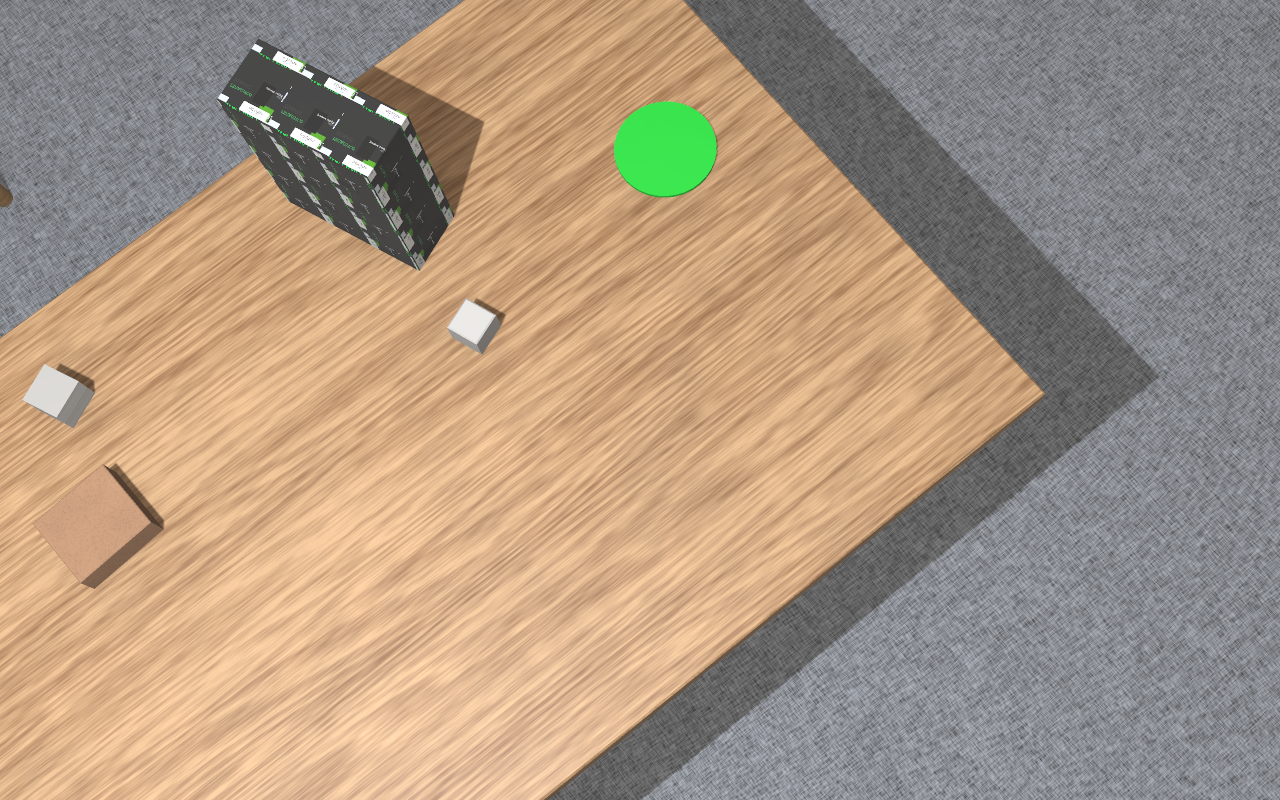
front-most of point (49,137), the box @ (98,526) = the box @ (98,526)
front-most of point (249,58), point (239,142) = point (249,58)
the block @ (58,396) depth = 1.43 m
camera depth of point (432,693) = 1.37 m
line length the coaster @ (665,149) to point (49,137) = 1.48 m
